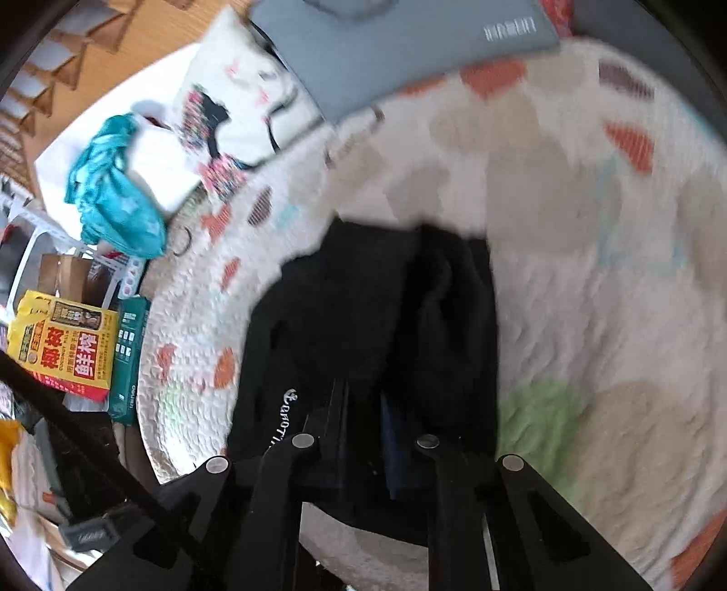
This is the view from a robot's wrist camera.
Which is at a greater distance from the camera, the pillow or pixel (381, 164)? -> the pillow
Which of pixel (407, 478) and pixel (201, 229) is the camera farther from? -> pixel (201, 229)
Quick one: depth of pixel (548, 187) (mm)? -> about 142mm
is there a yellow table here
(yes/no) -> no
